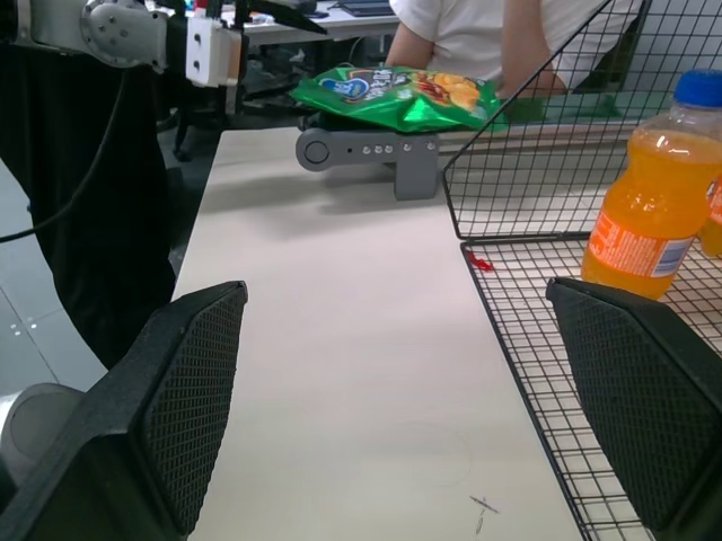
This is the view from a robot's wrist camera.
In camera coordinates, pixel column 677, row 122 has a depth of 263 millimeters.
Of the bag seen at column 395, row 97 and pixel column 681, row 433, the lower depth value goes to pixel column 681, row 433.
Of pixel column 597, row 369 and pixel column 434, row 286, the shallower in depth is pixel column 597, row 369.
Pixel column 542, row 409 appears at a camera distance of 261 millimeters.
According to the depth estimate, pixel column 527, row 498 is 220 millimeters from the camera.
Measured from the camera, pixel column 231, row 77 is 368 millimeters away.
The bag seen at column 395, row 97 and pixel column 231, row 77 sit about 156 millimeters from each other.
